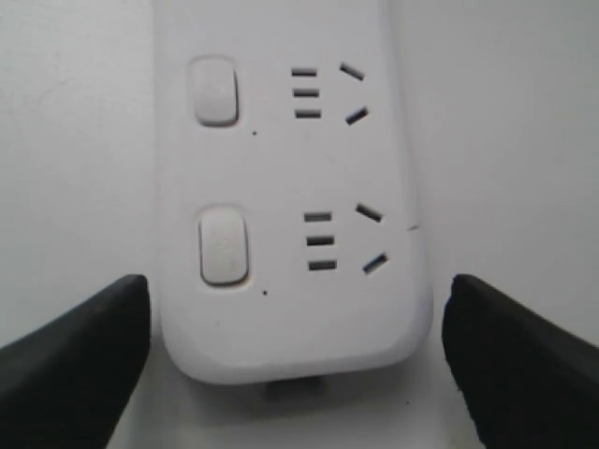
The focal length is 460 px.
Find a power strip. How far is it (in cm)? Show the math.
Pixel: (294, 267)
Edges: (160, 192), (412, 188)
Size in the image = √((412 − 160)² + (192 − 188)²) = 252 px
Real size ≈ 6.8 cm
Distance = focal length × real size ÷ size in the image = 460 × 6.8 ÷ 252 = 12.4 cm
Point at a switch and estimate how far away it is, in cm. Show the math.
Pixel: (212, 83)
Edges: (191, 93), (236, 90)
Size in the image = √((236 − 191)² + (93 − 90)²) = 45 px
Real size ≈ 1.2 cm
Distance = focal length × real size ÷ size in the image = 460 × 1.2 ÷ 45 = 12.3 cm
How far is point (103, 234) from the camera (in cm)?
14.0
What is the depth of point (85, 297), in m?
0.134
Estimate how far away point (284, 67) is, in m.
0.131
